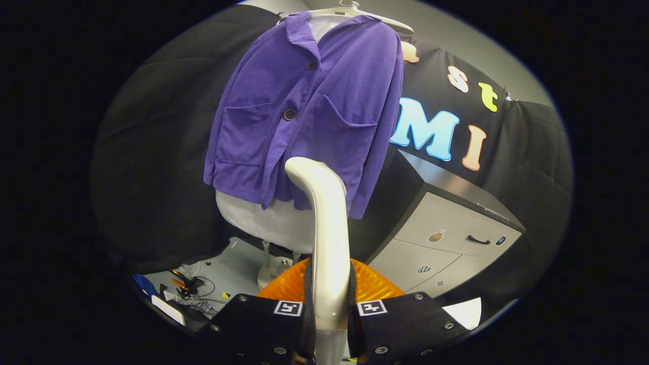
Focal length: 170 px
Prompt: whether the garment steamer @ (327, 238) is farther from the viewer than the point at (251, 149)
a: No b: Yes
Response: a: No

Prompt: depth of the purple jacket @ (309, 111)
a: 19 inches b: 2 inches c: 9 inches d: 4 inches
Response: c: 9 inches

Prompt: I want to know how far the grey drawer cabinet @ (451, 243) is from the garment steamer @ (327, 238).
a: 14 inches b: 2 inches c: 8 inches d: 4 inches
Response: a: 14 inches

Prompt: Which object lies further away from the lens, the white garment @ (273, 223) or the point at (389, 90)?
a: the white garment @ (273, 223) b: the point at (389, 90)
Response: a: the white garment @ (273, 223)

Prompt: How far are the white garment @ (273, 223) and the purple jacket @ (309, 111) from each other?
a: 10 inches b: 77 inches c: 39 inches d: 20 inches
Response: a: 10 inches

Prompt: ok so the point at (331, 299) and the grey drawer cabinet @ (451, 243), which one is further away from the camera in this shot
a: the grey drawer cabinet @ (451, 243) b: the point at (331, 299)
Response: a: the grey drawer cabinet @ (451, 243)

Prompt: What's the distance to the point at (251, 124) from the camera position?
a: 11 inches b: 20 inches
Response: a: 11 inches

